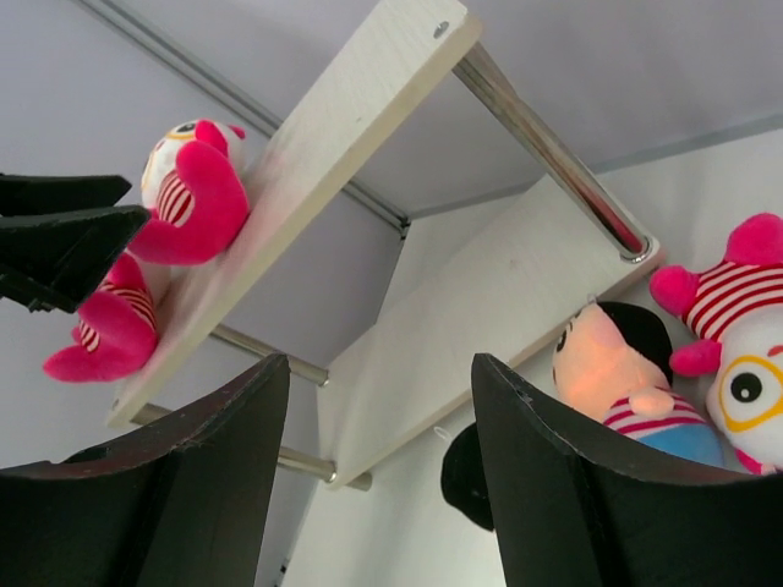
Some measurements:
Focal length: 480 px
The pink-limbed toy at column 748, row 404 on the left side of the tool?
No
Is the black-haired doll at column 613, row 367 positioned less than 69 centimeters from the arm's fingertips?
Yes
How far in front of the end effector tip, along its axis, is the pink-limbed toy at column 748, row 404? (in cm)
7.1
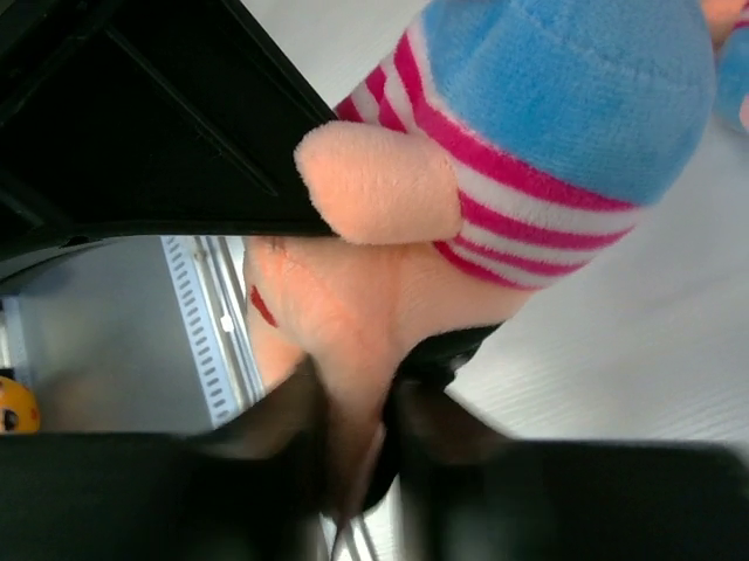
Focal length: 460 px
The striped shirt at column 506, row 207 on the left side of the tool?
No
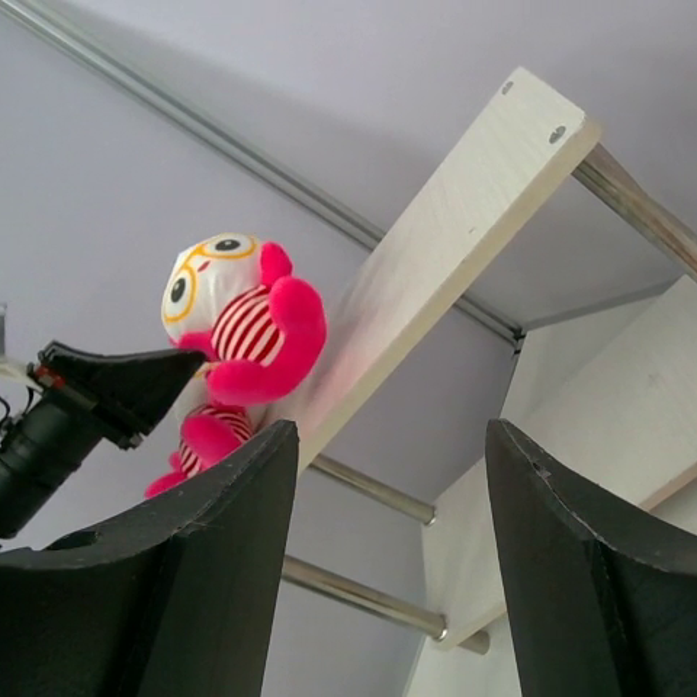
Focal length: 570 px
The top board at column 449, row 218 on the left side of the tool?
No
